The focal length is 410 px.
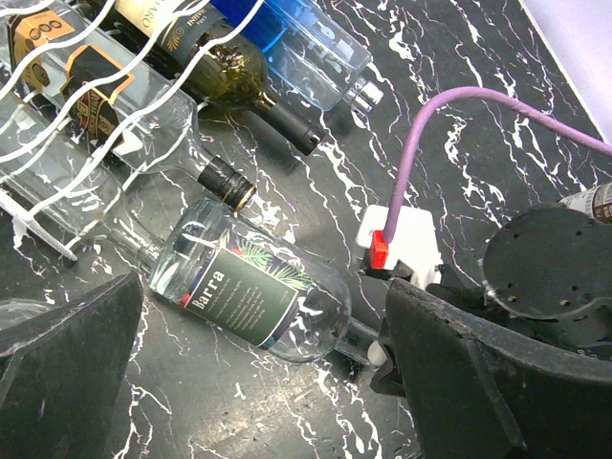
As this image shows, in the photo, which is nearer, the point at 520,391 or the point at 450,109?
the point at 520,391

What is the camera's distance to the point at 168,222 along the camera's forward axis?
39.0 cm

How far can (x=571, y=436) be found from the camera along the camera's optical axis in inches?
2.52

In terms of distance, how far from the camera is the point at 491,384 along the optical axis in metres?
0.084

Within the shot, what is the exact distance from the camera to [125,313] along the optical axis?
0.430 feet

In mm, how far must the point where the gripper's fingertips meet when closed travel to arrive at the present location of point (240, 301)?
168

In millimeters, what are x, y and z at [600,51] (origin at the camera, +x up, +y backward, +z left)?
(252, -623, -414)

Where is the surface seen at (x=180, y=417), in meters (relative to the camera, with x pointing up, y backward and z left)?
(-0.164, -0.350, 0.110)

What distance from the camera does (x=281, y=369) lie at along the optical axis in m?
0.389

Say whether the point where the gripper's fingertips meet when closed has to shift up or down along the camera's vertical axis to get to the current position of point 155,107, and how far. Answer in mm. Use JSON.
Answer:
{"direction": "up", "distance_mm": 112}

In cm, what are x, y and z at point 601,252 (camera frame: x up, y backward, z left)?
(-1.0, -19.1, -12.8)

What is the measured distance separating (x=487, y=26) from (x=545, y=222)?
0.499 m

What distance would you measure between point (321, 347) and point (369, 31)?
40.4 centimetres

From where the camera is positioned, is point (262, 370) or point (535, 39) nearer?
point (262, 370)

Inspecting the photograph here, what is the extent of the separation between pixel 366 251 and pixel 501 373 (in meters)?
0.192

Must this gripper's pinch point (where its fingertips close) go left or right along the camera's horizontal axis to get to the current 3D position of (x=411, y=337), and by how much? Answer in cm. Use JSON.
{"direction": "right", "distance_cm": 4.8}

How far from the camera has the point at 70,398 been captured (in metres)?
0.093

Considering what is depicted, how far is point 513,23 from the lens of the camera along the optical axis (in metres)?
0.619

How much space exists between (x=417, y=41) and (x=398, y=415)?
45.3 cm

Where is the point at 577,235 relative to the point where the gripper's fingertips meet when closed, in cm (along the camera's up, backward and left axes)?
(1.6, -5.2, -14.0)

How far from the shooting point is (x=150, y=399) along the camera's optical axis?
1.133ft

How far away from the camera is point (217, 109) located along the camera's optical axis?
43.7 cm

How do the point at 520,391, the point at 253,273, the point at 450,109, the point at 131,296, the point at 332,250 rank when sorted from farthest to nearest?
the point at 450,109, the point at 332,250, the point at 253,273, the point at 131,296, the point at 520,391

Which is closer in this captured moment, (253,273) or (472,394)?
(472,394)

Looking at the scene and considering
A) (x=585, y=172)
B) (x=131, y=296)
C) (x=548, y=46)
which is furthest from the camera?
(x=548, y=46)

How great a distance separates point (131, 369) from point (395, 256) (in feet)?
0.811
